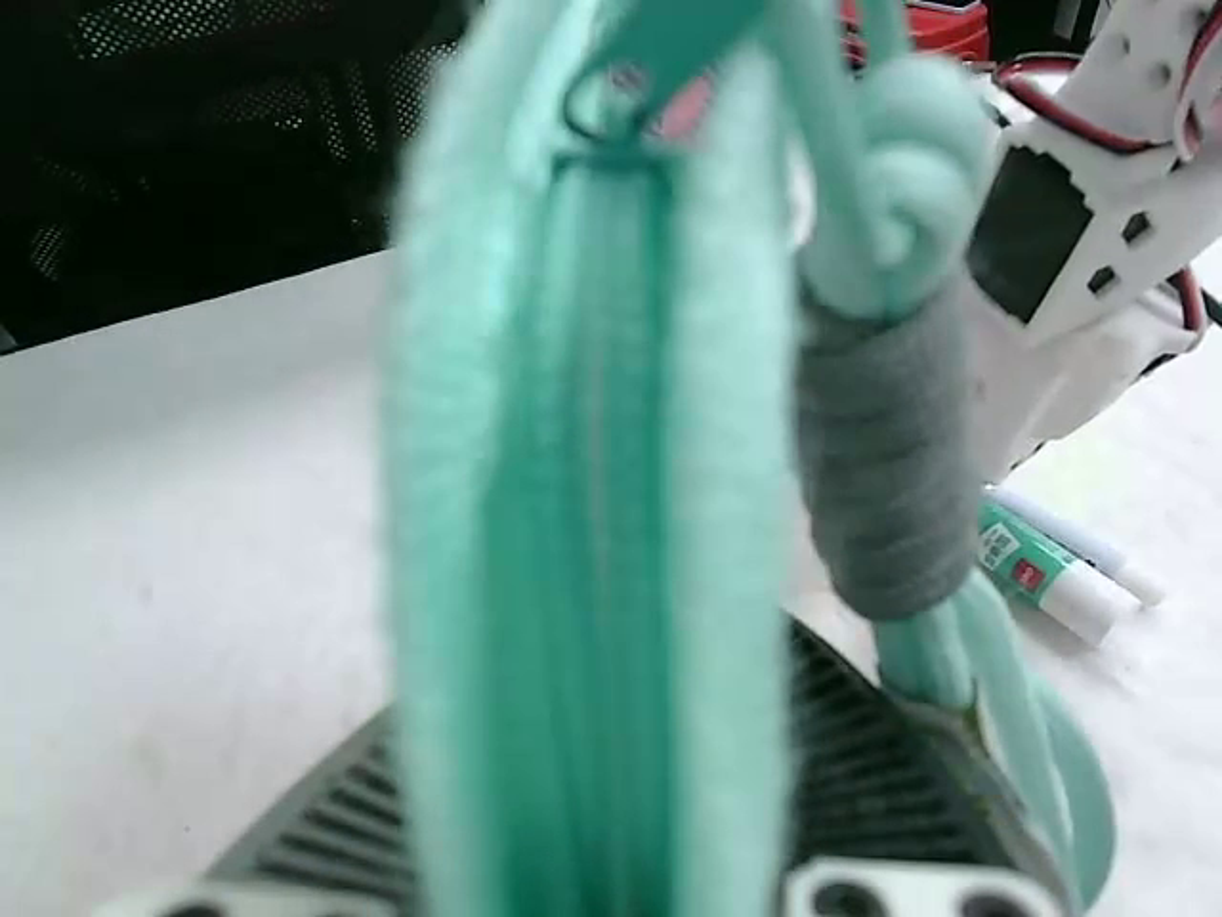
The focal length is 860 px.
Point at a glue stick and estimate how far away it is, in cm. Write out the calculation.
Position in the image: (1020, 558)
Edges: (1029, 601), (1064, 549)
Size in the image = √((1064 − 1029)² + (601 − 549)²) = 63 px
Real size ≈ 2.2 cm
Depth = focal length × real size ÷ size in the image = 860 × 2.2 ÷ 63 = 30.0 cm
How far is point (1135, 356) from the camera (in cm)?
22.5
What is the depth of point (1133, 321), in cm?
22.3
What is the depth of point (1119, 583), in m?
0.310
